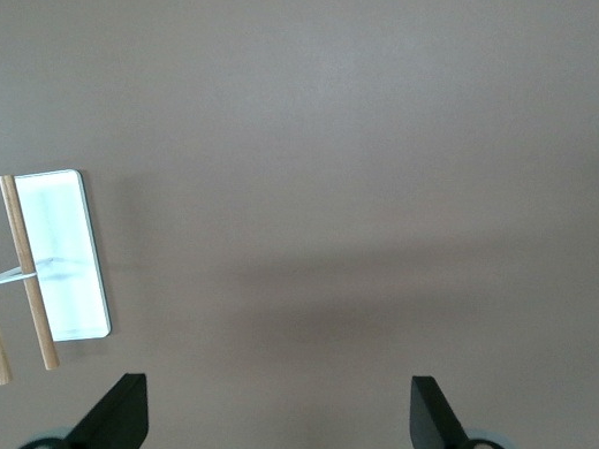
**Question:** Looking at this photo, what's the depth of the point at (x=494, y=199) (millimeters)? Number only.
**Answer:** 554

**Question:** Estimate the distance between the camera and the point at (x=88, y=99). [millimeters] Number only.
**Answer:** 584

**Question:** In this image, which is closer: the point at (x=74, y=225) or the point at (x=589, y=104)?
**Answer:** point at (x=589, y=104)

**Question:** Is it more than 1000 mm from the camera to the point at (x=581, y=108)?
**Answer:** Nope

**Question:** i need the depth for the point at (x=24, y=116)
[millimeters] Number only.
**Answer:** 599

